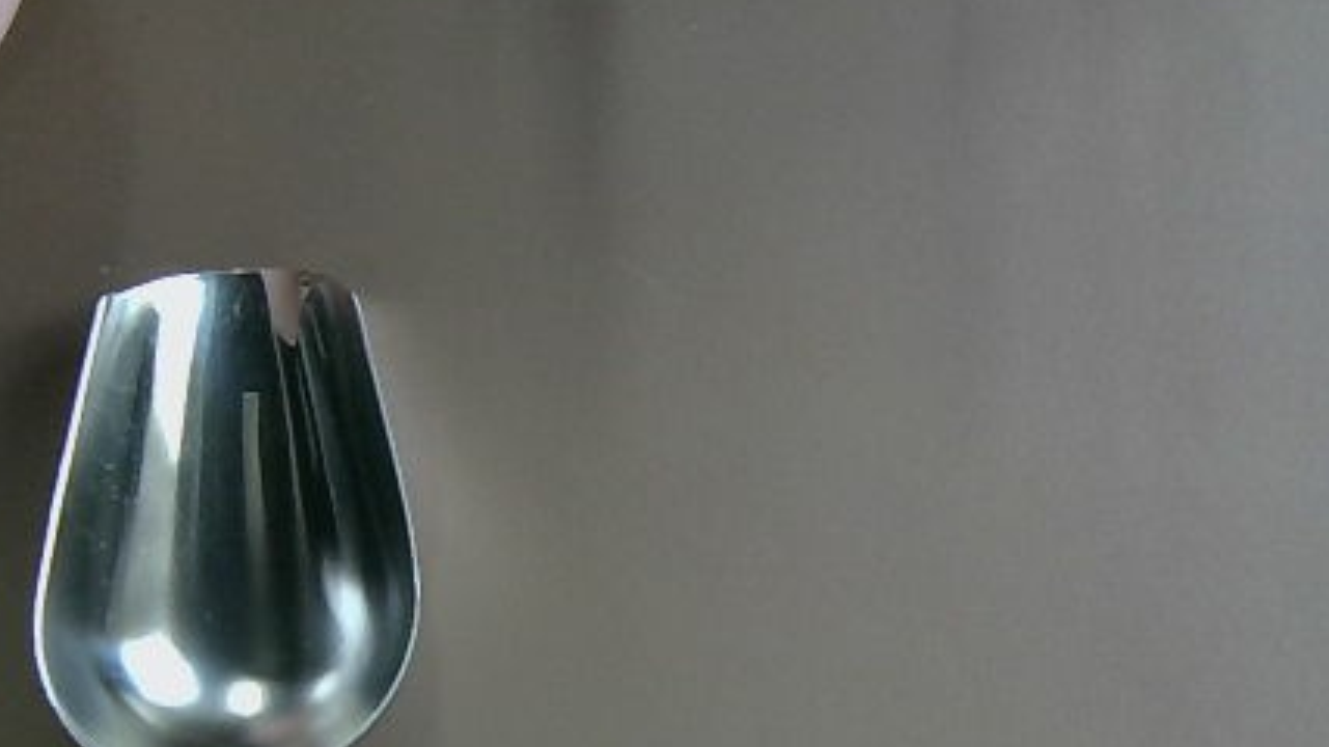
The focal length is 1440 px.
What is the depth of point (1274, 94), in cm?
44.5
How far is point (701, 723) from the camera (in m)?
0.430
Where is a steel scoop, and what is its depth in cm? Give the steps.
Pixel: (225, 586)
Edge pixels: (40, 675), (355, 738)
Apparent size = sqrt((355 - 40)^2 + (738 - 675)^2) = 321 px
Actual size: about 8.1 cm
Distance = focal length * actual size / apparent size = 1440 * 8.1 / 321 = 36.3 cm
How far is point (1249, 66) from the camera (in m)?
0.444
